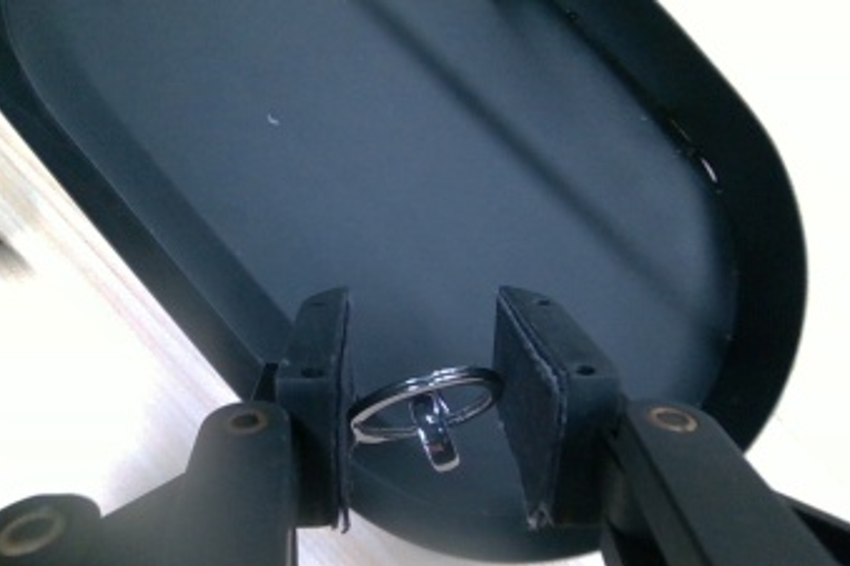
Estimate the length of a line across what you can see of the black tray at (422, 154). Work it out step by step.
True size ≈ 20.9 cm
Edge pixels: (94, 222), (798, 222)
Size in pixels = 798 − 94 = 704 px
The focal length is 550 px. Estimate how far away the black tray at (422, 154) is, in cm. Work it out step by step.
Distance from the camera = focal length × true size ÷ size in pixels = 550 × 20.9 ÷ 704 = 16.3 cm
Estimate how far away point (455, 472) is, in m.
0.177
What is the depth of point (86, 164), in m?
0.186
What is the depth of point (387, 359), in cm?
17.8
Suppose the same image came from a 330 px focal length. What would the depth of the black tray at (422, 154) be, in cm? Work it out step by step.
Distance from the camera = focal length × true size ÷ size in pixels = 330 × 20.9 ÷ 704 = 9.8 cm
